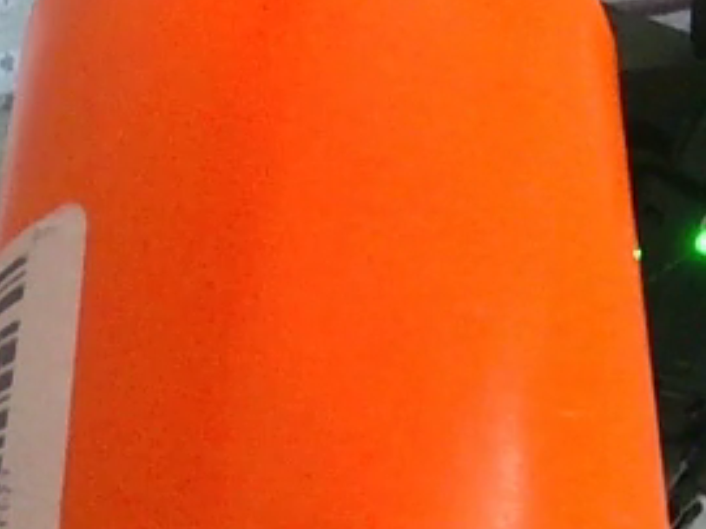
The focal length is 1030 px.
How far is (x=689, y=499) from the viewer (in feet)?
0.97

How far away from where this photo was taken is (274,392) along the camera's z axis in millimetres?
56

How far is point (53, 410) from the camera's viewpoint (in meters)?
0.06

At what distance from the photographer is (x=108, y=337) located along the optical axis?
0.06m

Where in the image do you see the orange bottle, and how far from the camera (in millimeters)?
(316,371), 57 millimeters

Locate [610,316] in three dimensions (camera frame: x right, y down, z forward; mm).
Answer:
(17, 4, 69)

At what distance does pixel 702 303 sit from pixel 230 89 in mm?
209

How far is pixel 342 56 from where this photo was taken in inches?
2.58

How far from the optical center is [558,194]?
0.07 m

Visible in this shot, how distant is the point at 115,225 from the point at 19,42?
25.14 inches

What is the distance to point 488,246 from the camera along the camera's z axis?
63 mm

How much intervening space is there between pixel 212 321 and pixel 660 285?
0.21m

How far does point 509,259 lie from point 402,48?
0.01m

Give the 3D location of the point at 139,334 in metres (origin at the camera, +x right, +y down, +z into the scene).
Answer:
(-0.013, 0.004, 0.059)

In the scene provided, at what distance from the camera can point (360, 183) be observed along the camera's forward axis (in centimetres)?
6.2
